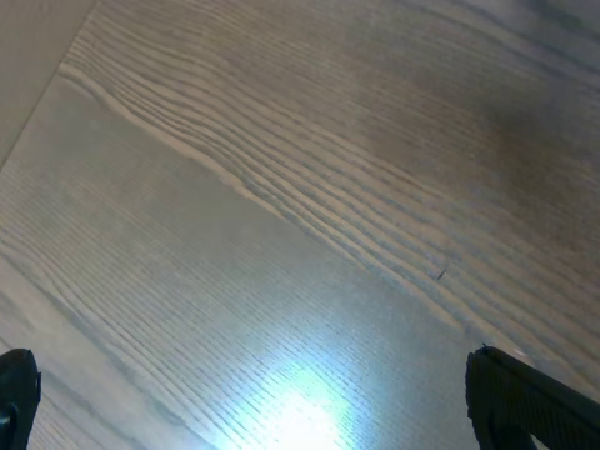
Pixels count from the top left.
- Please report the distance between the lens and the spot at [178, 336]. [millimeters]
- 345 millimeters
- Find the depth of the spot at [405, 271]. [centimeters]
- 31 centimeters
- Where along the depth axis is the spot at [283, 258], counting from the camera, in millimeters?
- 332 millimeters
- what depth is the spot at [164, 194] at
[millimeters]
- 362 millimeters
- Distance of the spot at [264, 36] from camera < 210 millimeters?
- nope
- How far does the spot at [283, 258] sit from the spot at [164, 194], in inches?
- 5 inches
